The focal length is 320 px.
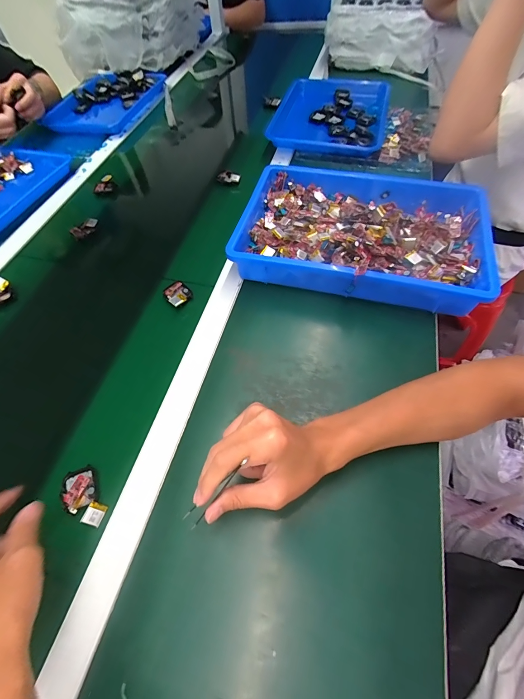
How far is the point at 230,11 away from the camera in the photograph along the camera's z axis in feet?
4.449

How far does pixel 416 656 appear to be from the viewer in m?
0.271

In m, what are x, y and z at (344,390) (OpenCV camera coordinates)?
(0.106, 0.052, 0.408)

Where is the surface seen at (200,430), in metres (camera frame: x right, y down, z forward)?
(-0.075, 0.099, 0.390)

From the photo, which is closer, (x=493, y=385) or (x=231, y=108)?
(x=493, y=385)

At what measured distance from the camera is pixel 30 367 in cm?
54.9

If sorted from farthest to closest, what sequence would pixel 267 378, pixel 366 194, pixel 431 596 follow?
pixel 366 194
pixel 267 378
pixel 431 596

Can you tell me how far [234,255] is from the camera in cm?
46.1

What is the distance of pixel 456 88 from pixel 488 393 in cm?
62.2

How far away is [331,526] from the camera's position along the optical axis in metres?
0.326

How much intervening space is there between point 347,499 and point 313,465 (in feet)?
0.234

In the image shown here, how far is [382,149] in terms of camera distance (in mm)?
662

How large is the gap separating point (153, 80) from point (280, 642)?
1271mm

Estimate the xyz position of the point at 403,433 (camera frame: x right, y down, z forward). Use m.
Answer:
(0.150, 0.089, 0.338)

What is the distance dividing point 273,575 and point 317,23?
202.3 centimetres

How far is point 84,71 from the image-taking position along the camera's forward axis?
1.059 metres

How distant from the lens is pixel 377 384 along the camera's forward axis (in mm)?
416

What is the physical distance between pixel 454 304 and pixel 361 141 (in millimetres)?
436

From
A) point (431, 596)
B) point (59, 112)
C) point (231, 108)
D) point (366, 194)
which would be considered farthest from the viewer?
point (231, 108)

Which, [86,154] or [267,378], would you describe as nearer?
[267,378]

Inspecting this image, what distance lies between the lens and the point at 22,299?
1.781 ft

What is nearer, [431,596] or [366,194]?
[431,596]

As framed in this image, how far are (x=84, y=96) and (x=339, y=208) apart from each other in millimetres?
889
